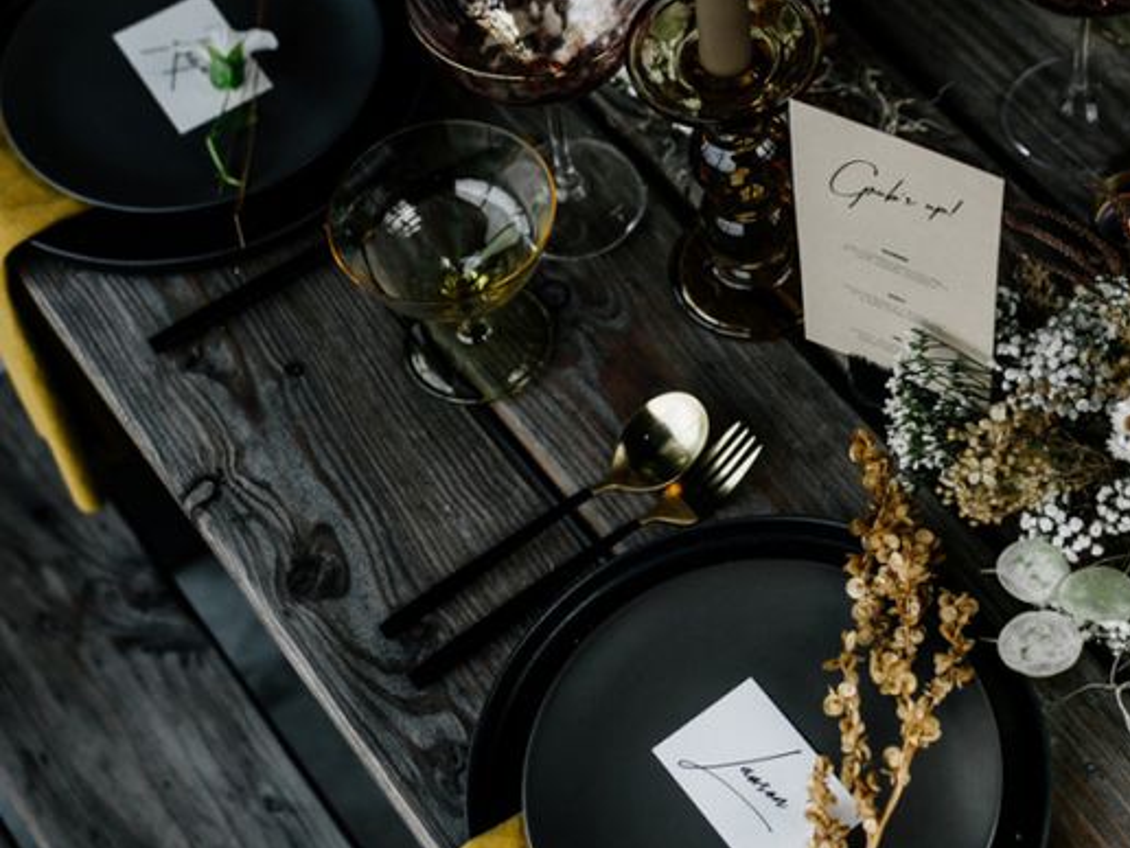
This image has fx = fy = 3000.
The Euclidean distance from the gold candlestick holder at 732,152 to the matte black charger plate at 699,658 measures 0.8 ft.
